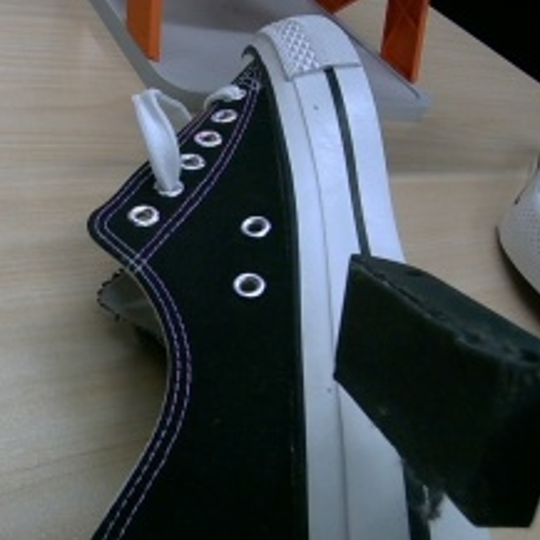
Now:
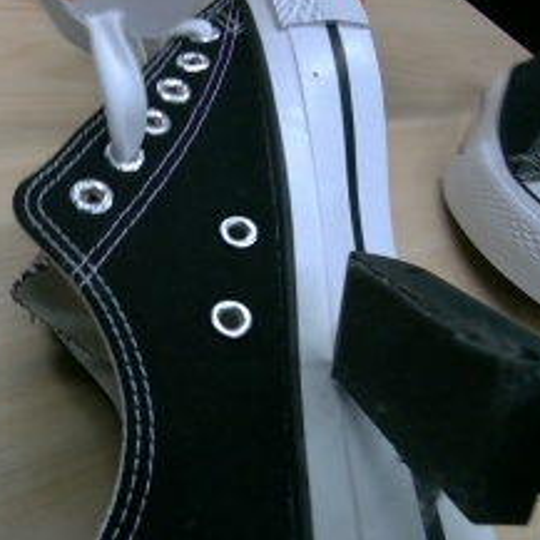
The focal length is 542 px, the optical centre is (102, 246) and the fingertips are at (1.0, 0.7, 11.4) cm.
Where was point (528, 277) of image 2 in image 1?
out of view
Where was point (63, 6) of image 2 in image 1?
[151, 67]
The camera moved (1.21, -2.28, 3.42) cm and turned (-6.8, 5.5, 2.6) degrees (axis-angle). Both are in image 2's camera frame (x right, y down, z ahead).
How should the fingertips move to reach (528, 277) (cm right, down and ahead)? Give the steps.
In image 1: out of view, so can't triangulate
Estimated depth ~ 23.2 cm
Right of the camera ~ 18.5 cm
Down from the camera ~ 1.3 cm
From the fingertips = (right, down, depth) - fingertips = (18.5, 1.3, 23.2) - (1.0, 0.7, 11.4) = (17.5, 0.6, 11.8) cm
Is that point where the fingertips would close? no
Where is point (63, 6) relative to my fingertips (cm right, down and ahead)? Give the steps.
In image 1: (151, 67)
Lens distortion: small
Without the rotation = (151, 67) rotated by (6.8, -5.5, -2.6) degrees = (90, -8)
Shift in x = 90 - 63 = 27 px
Pixels from centre = 90 - 102 = -12 px
Depth = (focal length * move right - pixels from centre * move ahead) / shift = (542 * 1.21 - (-12) * 3.42) / 27 = (655.82 - (-41.04)) / 27 = 696.86 / 27 = 25.8 cm
Right of the camera = (x - centre x) * depth / focal length = (63 - 102) * 25.8 / 542 = -1.9 cm
Down from the camera = (y - centre y) * depth / focal length = (6 - 246) * 25.8 / 542 = -11.4 cm
From the fingertips = (right, down, depth) - fingertips = (-1.9, -11.4, 25.8) - (1.0, 0.7, 11.4) = (-2.9, -12.1, 14.4) cm
Is that point where the fingertips would close? no
